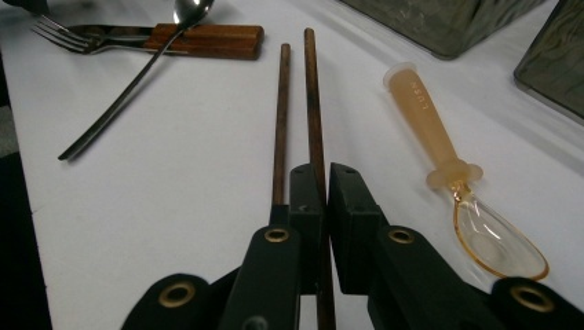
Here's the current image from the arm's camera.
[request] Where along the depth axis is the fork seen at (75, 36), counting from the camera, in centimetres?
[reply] Estimated at 26.3 centimetres.
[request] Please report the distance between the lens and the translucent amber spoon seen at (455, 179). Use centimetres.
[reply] About 14.3 centimetres from the camera.
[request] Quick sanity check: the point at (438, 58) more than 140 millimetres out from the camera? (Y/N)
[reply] Y.
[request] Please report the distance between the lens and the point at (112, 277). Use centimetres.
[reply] Around 14.4 centimetres.
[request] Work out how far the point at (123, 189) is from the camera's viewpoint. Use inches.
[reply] Roughly 6.8 inches from the viewpoint.
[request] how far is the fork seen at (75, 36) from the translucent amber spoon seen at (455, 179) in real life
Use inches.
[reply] Close to 12.6 inches.
